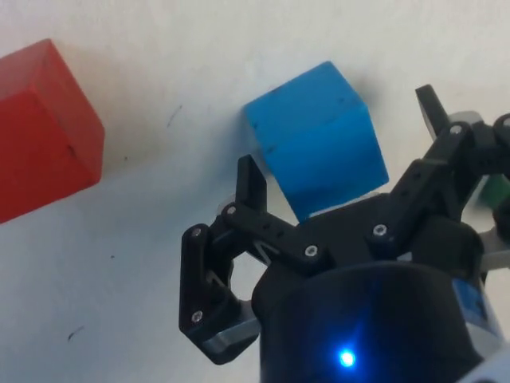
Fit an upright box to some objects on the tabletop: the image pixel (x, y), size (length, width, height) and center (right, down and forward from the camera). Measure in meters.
- blue cube: [316, 136]; [0.049, 0.045, 0.053]; [0.028, -0.027, 0.242] m

